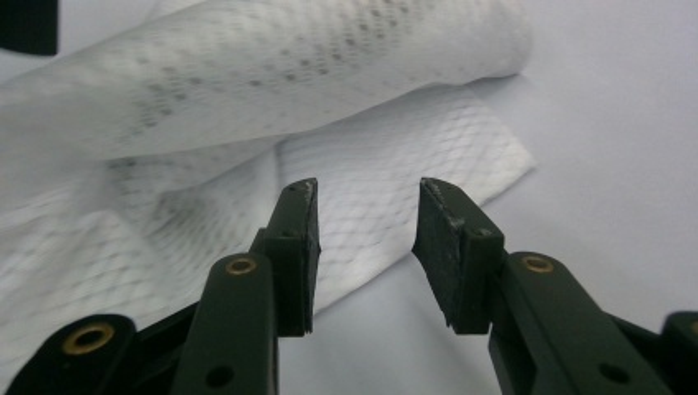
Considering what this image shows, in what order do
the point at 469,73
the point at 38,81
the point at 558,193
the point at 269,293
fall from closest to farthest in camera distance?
1. the point at 269,293
2. the point at 38,81
3. the point at 558,193
4. the point at 469,73

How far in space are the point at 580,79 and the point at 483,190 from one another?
0.226 ft

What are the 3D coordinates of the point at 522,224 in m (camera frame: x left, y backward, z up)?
(-0.066, -0.136, -0.011)

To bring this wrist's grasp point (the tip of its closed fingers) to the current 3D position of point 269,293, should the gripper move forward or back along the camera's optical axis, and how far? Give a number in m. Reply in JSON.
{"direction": "back", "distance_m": 0.051}

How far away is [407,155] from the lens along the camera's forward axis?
160 millimetres

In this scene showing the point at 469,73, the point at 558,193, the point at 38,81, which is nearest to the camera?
the point at 38,81

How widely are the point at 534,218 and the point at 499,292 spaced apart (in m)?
0.082

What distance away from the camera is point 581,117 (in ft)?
0.487

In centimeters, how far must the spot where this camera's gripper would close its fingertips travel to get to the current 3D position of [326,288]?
4.5

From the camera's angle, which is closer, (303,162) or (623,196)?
(623,196)

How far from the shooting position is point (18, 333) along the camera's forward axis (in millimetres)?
144

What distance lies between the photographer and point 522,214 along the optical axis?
13.7cm

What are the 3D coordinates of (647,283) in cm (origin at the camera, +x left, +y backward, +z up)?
(-10.0, -11.8, -2.9)

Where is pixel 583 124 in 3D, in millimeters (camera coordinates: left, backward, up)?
(-97, -147, 30)

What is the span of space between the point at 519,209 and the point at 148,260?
0.502 ft

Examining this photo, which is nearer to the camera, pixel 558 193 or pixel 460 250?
pixel 460 250

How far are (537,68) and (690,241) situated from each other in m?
0.091

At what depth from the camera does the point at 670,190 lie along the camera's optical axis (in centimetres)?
12.8

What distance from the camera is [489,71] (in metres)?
0.162

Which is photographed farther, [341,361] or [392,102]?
[392,102]

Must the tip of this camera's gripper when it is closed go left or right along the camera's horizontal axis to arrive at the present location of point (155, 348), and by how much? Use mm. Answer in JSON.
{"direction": "left", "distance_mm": 43}

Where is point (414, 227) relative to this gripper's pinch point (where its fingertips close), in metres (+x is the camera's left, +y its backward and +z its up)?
(-0.018, -0.032, -0.006)

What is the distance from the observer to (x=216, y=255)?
5.82 inches

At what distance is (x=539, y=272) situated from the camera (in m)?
0.065

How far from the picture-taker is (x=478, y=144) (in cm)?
15.4

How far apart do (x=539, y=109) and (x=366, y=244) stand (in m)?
0.095

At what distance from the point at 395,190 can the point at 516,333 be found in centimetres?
9.5
